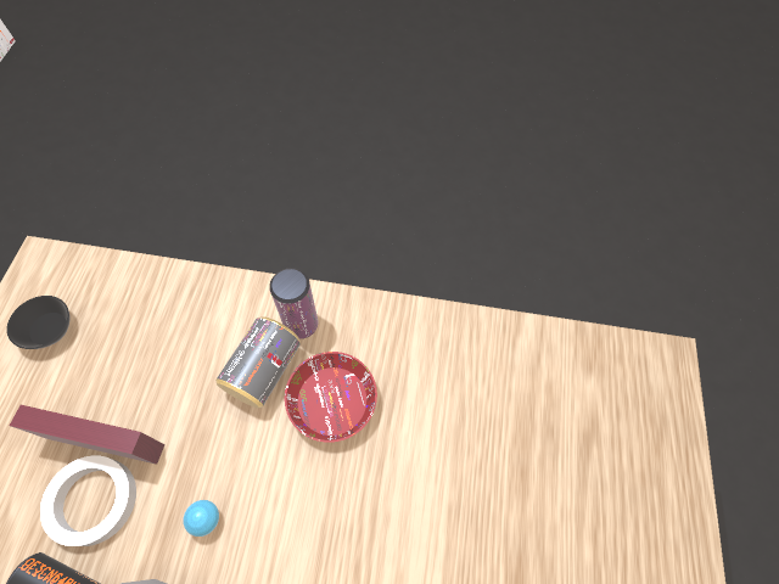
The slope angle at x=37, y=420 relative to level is 0°.
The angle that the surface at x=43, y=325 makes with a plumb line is 90°.
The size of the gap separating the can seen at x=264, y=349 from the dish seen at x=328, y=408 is 1 cm.
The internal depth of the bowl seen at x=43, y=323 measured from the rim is 3 cm.
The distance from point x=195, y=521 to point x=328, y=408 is 22 cm.
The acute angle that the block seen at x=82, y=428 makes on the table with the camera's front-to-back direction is 82°.
